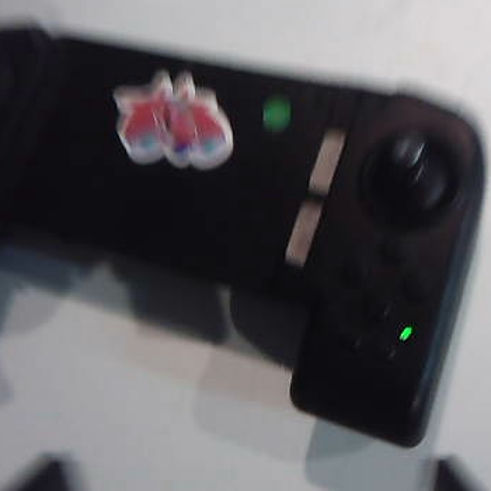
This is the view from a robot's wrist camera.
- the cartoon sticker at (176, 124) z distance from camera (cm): 22.9
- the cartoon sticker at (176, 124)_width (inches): 1.5
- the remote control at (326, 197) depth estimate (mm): 206
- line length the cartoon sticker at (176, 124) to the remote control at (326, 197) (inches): 2.5
